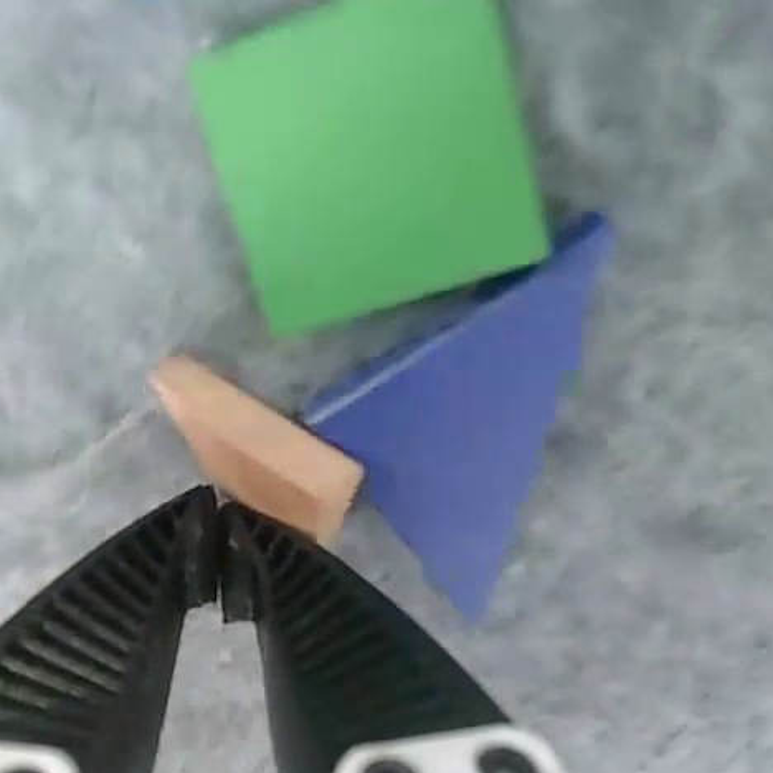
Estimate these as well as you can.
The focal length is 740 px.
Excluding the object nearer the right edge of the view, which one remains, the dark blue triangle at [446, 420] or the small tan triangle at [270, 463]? the small tan triangle
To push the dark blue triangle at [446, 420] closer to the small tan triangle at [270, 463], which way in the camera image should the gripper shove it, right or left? left
